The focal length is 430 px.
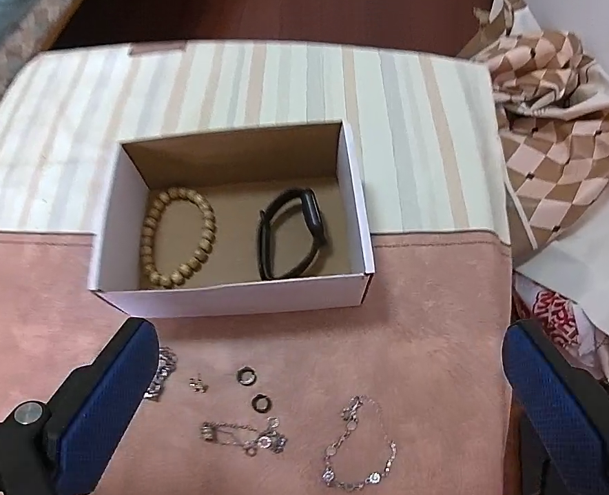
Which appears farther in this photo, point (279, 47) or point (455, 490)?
point (279, 47)

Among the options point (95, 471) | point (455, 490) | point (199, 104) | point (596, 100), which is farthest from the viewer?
point (596, 100)

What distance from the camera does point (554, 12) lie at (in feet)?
2.816

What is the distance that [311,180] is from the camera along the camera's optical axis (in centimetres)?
35.9

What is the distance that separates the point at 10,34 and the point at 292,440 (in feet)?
2.216

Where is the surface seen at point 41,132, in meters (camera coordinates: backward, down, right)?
(-0.401, -0.121, -0.300)

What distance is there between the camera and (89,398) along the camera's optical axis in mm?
77

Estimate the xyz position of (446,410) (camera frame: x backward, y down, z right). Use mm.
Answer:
(-283, 121, 101)

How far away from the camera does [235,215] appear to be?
350 mm

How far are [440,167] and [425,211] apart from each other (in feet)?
0.162

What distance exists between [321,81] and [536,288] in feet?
1.652

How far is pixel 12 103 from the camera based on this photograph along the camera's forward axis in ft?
1.393

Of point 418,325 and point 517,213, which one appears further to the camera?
point 517,213

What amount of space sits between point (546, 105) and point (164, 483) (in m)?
0.804

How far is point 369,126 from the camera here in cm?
38.6

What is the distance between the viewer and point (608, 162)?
574mm

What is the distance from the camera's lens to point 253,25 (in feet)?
3.650

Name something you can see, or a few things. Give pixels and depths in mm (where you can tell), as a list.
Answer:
- white cardboard box [230, 285]
- wooden bead bracelet [178, 237]
- small earring [197, 383]: 297 mm
- cloth-covered table [402, 320]: 312 mm
- checkered cloth [561, 140]: 657 mm
- black watch band [295, 234]
